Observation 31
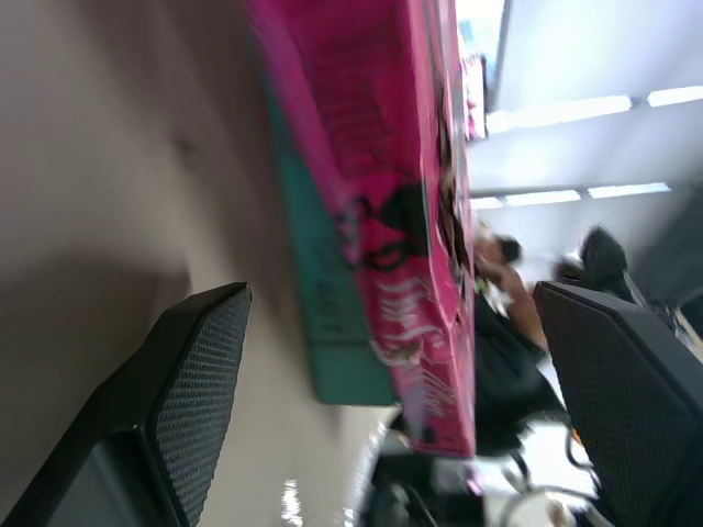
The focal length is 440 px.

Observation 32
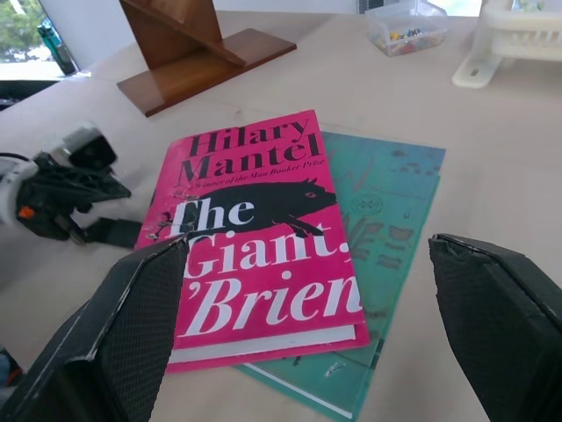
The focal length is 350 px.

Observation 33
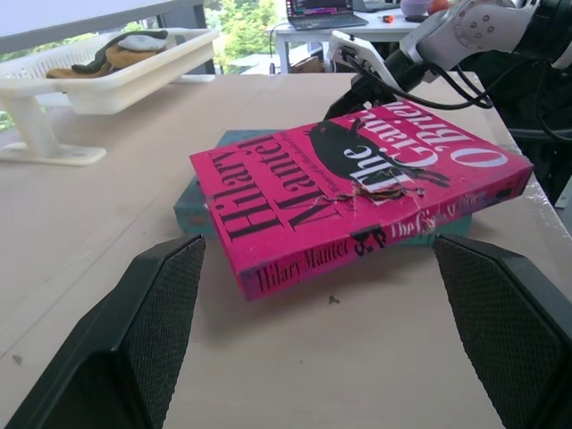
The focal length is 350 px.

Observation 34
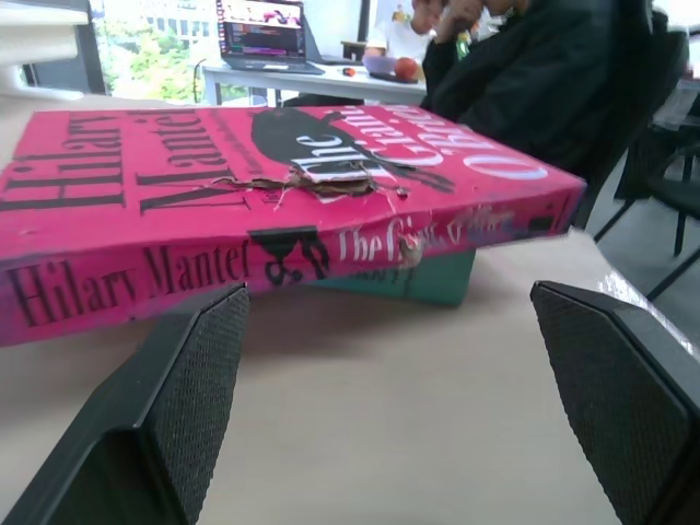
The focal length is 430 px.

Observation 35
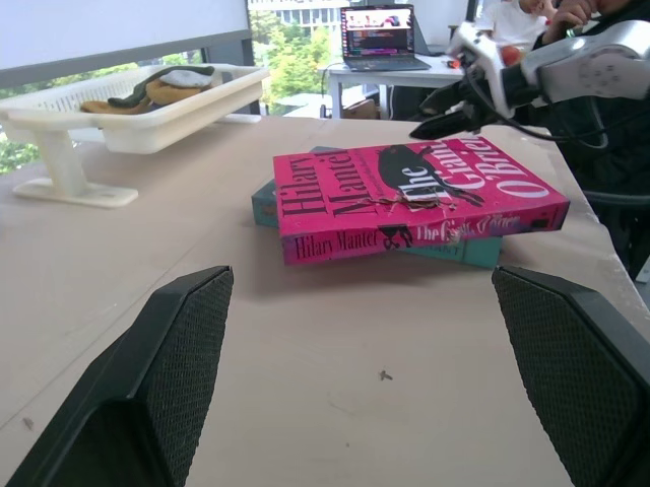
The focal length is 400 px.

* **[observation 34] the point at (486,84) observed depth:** 34.4 inches.
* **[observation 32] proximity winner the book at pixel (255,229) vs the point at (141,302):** The point at (141,302).
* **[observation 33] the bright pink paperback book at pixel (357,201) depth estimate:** 9.2 inches.
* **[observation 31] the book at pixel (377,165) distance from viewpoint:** 3.7 inches.
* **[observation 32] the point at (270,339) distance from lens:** 7.3 inches.
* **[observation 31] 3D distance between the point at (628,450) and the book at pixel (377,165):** 2.7 inches.
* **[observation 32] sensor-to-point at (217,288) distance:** 8.4 inches.
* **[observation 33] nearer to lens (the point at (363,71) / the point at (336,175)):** The point at (336,175).
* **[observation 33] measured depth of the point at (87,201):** 14.1 inches.
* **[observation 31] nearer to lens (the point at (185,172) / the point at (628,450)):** The point at (628,450).
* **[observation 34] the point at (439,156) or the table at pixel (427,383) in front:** The table at pixel (427,383).
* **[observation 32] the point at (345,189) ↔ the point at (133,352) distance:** 9.7 inches.
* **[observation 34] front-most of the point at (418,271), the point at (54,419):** The point at (54,419).
